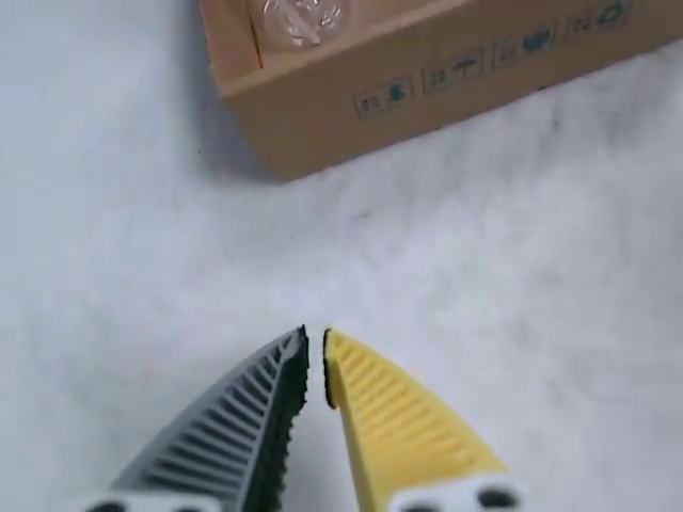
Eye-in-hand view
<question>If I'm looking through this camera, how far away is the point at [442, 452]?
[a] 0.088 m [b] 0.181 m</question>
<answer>a</answer>
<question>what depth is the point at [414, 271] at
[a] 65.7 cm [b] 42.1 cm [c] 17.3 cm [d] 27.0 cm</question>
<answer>c</answer>
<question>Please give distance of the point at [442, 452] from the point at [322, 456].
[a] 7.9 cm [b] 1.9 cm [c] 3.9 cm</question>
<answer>a</answer>
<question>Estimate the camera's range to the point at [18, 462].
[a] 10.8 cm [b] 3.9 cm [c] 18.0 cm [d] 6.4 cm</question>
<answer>c</answer>
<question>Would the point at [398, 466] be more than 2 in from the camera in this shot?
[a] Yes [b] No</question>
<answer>a</answer>
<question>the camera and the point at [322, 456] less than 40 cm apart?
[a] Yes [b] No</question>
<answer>a</answer>
